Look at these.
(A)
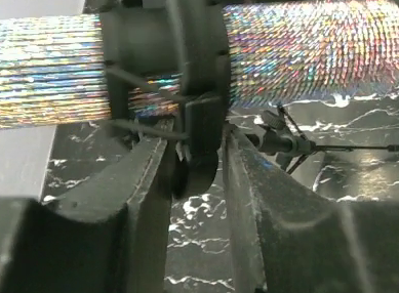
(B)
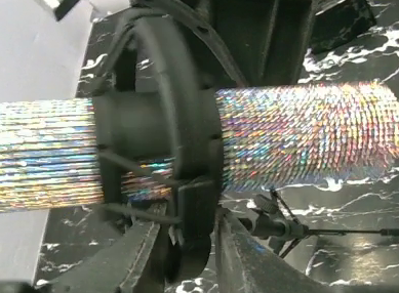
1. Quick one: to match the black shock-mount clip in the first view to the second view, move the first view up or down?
Down.
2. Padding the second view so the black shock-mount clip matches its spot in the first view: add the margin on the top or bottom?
Bottom.
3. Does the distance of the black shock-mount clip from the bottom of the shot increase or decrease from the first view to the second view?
Decrease.
